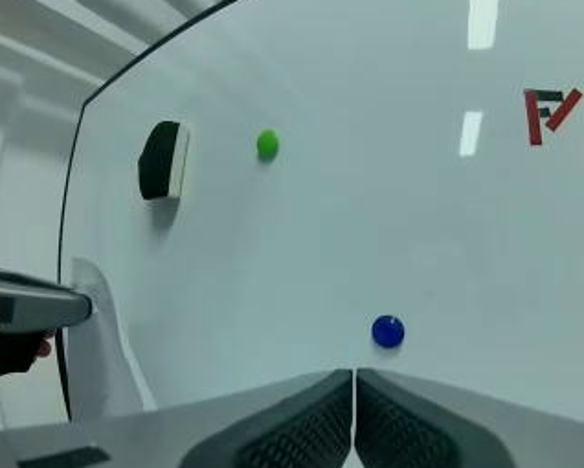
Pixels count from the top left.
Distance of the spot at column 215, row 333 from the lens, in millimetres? 341 millimetres.
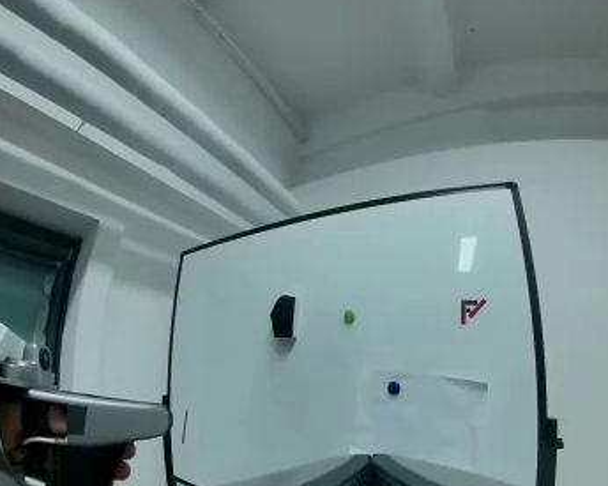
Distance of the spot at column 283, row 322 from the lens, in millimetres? 697 millimetres.
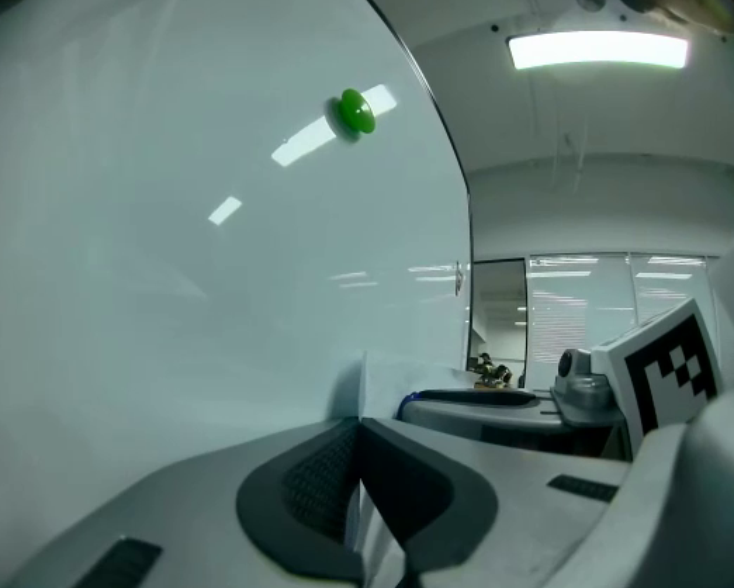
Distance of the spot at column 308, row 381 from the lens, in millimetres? 79 millimetres.
